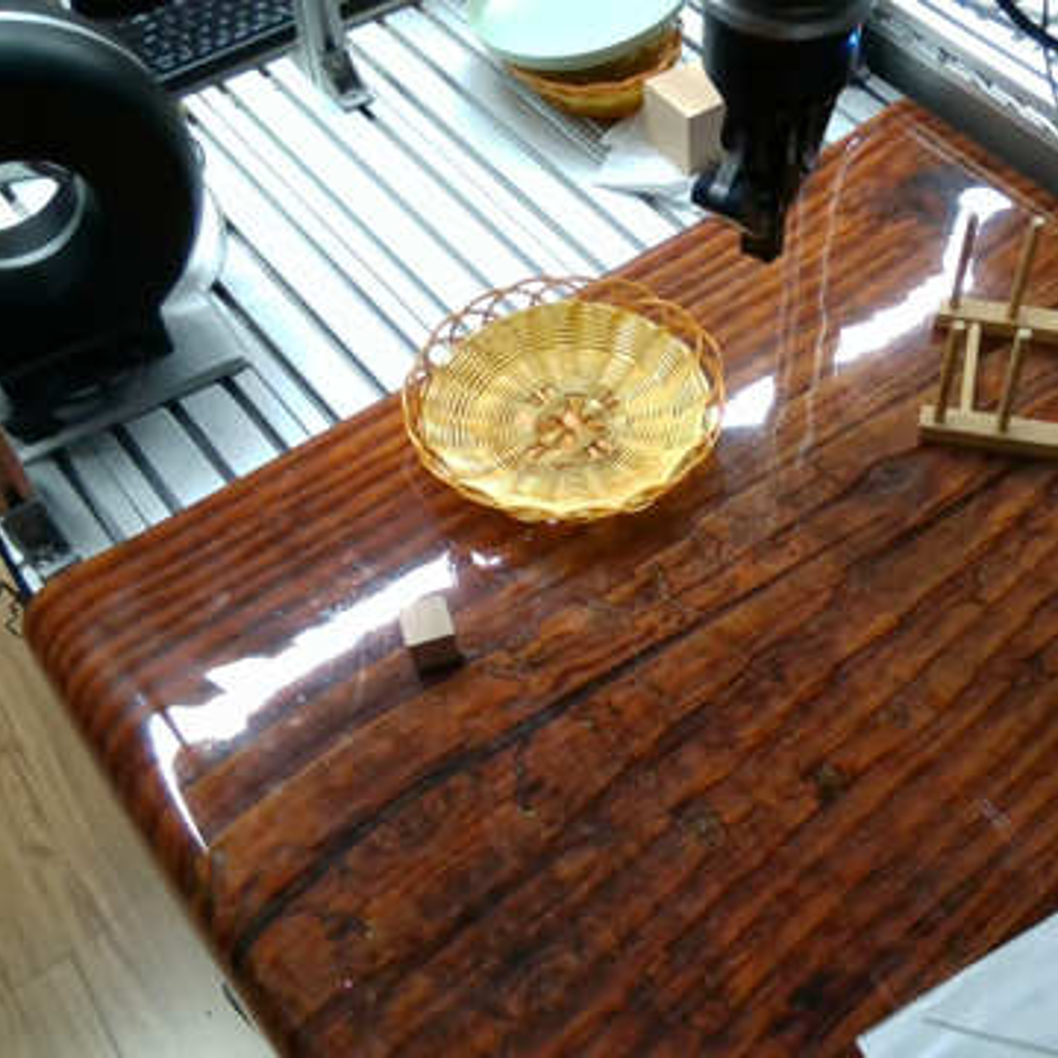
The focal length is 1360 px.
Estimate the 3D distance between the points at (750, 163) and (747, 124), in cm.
2.6
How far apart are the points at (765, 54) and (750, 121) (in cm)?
3.9
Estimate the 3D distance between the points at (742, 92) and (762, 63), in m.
0.021
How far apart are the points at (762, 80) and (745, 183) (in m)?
0.058
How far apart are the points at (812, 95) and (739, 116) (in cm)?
3.7
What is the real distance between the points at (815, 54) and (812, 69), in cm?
0.8
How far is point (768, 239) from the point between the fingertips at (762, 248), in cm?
2.0
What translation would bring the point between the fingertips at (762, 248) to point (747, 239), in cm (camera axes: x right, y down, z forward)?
-0.9, -0.1, -2.0
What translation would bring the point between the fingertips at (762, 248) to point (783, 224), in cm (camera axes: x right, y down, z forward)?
1.1, -0.9, -2.0
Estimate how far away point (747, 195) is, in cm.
67.2
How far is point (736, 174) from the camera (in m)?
0.667
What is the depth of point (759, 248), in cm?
74.8
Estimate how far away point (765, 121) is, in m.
0.652
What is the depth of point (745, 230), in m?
0.744
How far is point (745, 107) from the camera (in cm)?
64.4
